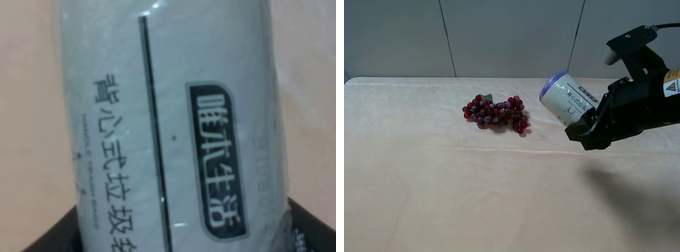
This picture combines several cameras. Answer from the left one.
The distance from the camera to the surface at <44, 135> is 316 millimeters.
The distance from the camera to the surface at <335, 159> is 299 millimeters.
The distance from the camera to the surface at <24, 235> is 284 millimeters.
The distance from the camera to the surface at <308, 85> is 323 millimeters.
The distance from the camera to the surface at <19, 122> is 321 millimeters.
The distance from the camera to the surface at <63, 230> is 91 millimeters.
